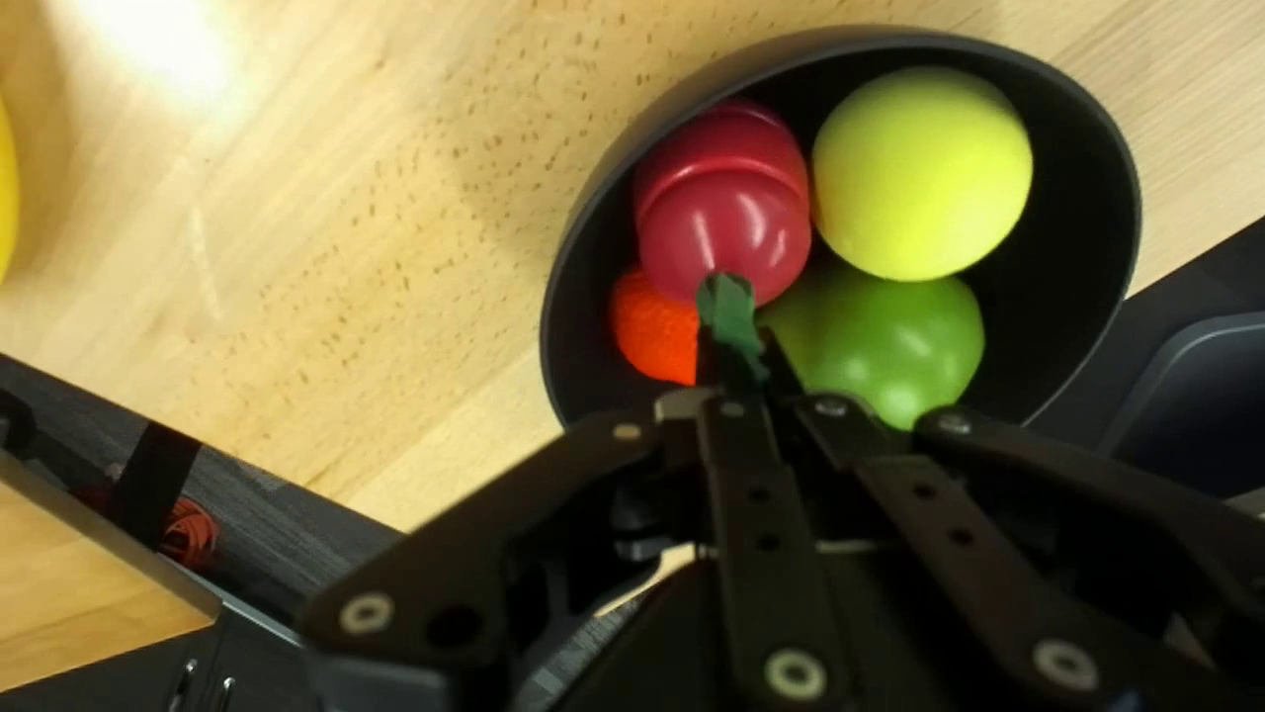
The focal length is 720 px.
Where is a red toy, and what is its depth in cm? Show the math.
Location: (722, 174)
Opposite edges: (635, 205), (808, 200)
Apparent span = √((808 - 635)² + (205 - 200)²) = 173 px
Physical span ≈ 4.6 cm
Depth = focal length · physical span / apparent span = 720 · 4.6 / 173 = 19.1 cm
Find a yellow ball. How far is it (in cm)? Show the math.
Location: (920, 149)
Opposite edges: (917, 68), (928, 279)
Apparent span = √((928 - 917)² + (279 - 68)²) = 211 px
Physical span ≈ 5.8 cm
Depth = focal length · physical span / apparent span = 720 · 5.8 / 211 = 19.8 cm
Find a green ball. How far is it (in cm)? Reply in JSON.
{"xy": [881, 339], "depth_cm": 22.1}
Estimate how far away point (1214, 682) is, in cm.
7.3
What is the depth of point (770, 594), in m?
0.08
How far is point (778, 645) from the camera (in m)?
0.07
